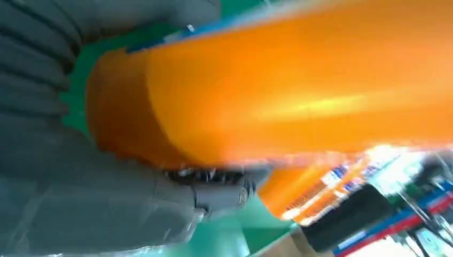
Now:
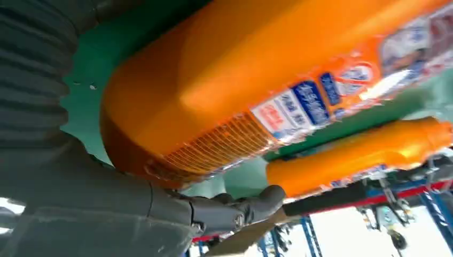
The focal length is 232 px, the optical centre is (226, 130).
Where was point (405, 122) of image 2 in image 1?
hidden
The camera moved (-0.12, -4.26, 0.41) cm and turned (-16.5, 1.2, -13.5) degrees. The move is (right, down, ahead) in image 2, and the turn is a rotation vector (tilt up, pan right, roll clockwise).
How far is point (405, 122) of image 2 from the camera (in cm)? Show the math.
Match in image 1: hidden, so can't triangulate
Depth: about 35.0 cm
